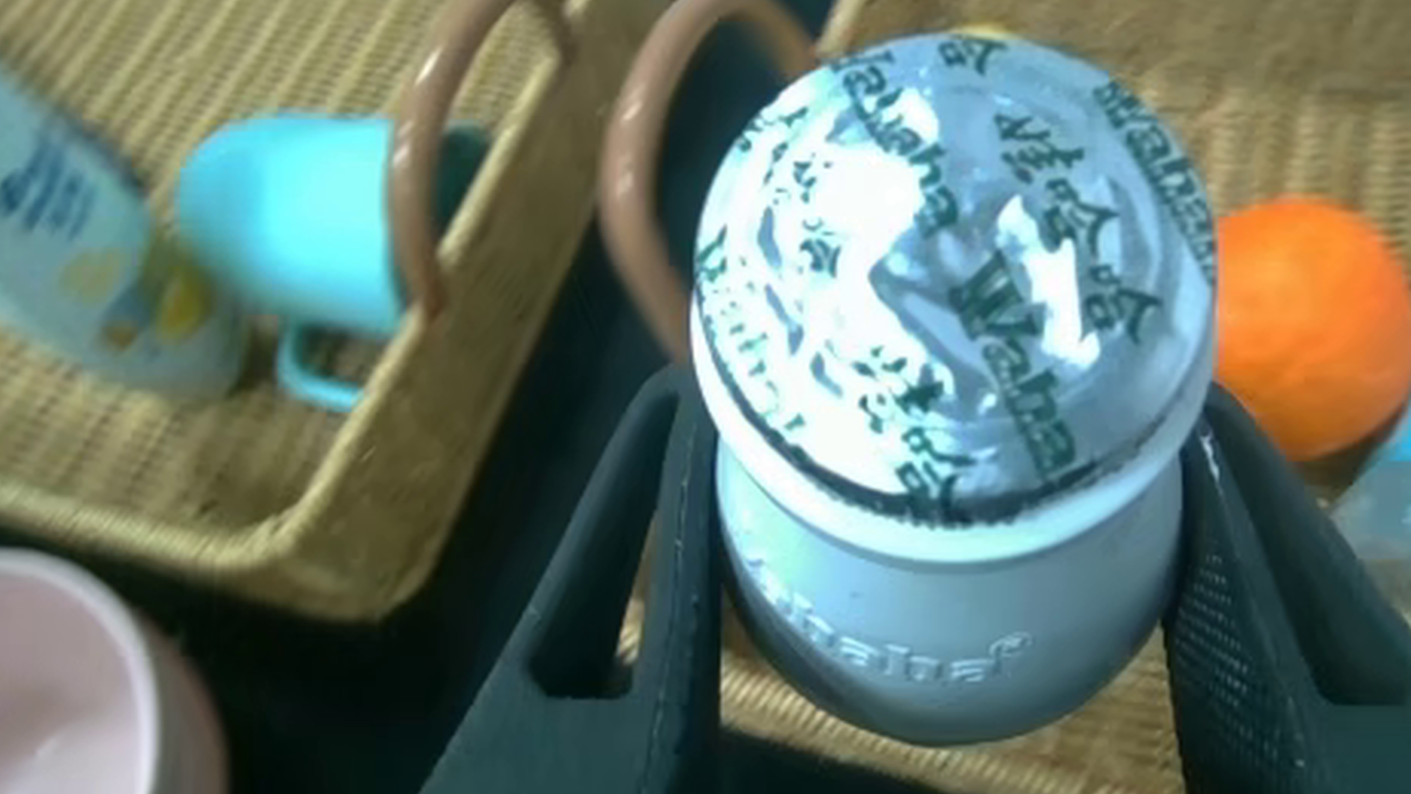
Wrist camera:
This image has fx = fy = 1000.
[request] Is the x-value of the orange seen at 1323,322 larger than that of the foil-lidded bottle seen at 957,267 in the image?
[reply] yes
[request] If the foil-lidded bottle seen at 957,267 were pushed straight away from the orange seen at 1323,322, which way would it move from the camera's view, right or left?
[reply] left
[request] If a second camera were placed far out along the first camera's view direction, facing back at it, which object would it see as closer, the foil-lidded bottle seen at 957,267 or the orange seen at 1323,322?
[reply] the orange
